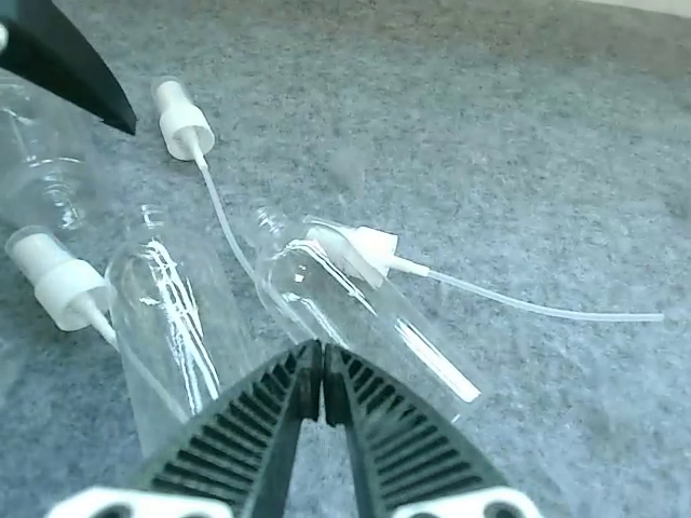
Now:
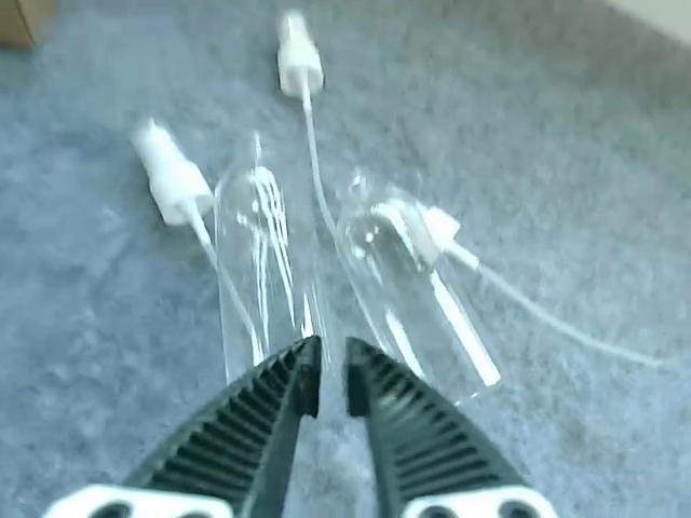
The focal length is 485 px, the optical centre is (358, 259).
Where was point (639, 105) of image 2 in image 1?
[556, 65]
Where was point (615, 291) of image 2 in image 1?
[592, 255]
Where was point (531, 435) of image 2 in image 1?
[547, 443]
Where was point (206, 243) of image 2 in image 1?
[112, 338]
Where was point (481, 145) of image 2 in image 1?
[401, 149]
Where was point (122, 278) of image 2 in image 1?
[25, 408]
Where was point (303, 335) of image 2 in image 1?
hidden
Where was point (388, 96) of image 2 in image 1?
[291, 131]
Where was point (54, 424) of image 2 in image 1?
out of view
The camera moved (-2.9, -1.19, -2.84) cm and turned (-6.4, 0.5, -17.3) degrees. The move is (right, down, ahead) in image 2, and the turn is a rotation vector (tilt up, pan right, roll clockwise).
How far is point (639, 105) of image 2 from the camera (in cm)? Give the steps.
Match in image 1: (556, 65)
Lens distortion: small
With the camera's turn undone = (556, 65) rotated by (6.4, -0.5, 17.3) degrees = (619, 72)
Disparity in y = 72 − 105 = -33 px
Pixels from centre = 72 − 259 = -187 px
Depth = (focal length × move down − pixels from centre × move ahead) ÷ disparity = (485 × (-1.19) − (-187) × (-2.84)) ÷ (-33) = (-577.15 − 531.08) ÷ (-33) = -1108.23 ÷ (-33) = 33.6 cm
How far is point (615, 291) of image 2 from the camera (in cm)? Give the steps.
Match in image 1: (592, 255)
Lens distortion: small
With the camera's turn undone = (592, 255) rotated by (6.4, -0.5, 17.3) degrees = (585, 271)
Disparity in x = 585 − 615 = -30 px
Pixels from centre = 585 − 358 = 227 px
Depth = (focal length × move right − pixels from centre × move ahead) ÷ disparity = (485 × (-2.9) − 227 × (-2.84)) ÷ (-30) = (-1406.5 − (-644.68)) ÷ (-30) = -761.82 ÷ (-30) = 25.4 cm
